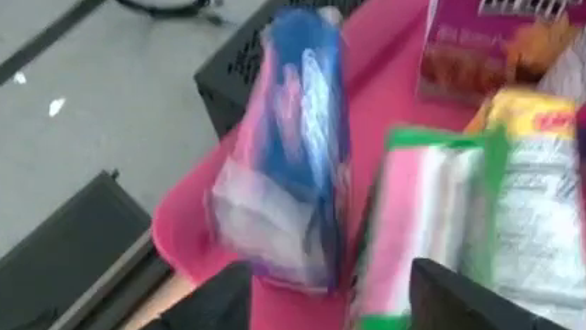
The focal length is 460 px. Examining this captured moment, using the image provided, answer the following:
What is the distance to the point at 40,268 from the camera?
61.7 cm

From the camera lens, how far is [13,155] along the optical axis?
1.258 meters

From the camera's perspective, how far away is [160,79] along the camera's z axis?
133.3cm

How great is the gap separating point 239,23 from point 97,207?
2.934 ft

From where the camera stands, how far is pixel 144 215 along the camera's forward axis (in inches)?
25.46

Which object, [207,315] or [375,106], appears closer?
[207,315]

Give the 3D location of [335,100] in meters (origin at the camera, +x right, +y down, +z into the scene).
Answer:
(0.013, -0.019, 0.140)

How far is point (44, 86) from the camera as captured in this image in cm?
135.2

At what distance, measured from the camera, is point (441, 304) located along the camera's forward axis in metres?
0.086

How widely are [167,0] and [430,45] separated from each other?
1.346 meters

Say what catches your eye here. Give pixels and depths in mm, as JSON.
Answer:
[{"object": "yellow packet", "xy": [530, 115], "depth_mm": 189}]

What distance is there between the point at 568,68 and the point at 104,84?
4.371 feet

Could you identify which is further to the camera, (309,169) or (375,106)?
(375,106)

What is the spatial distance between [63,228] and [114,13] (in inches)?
40.27

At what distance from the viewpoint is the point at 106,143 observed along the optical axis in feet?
4.104

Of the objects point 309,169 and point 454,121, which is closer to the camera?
point 309,169

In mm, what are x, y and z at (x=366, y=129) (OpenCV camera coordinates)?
(45, -21, 282)

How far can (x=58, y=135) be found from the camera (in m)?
1.276
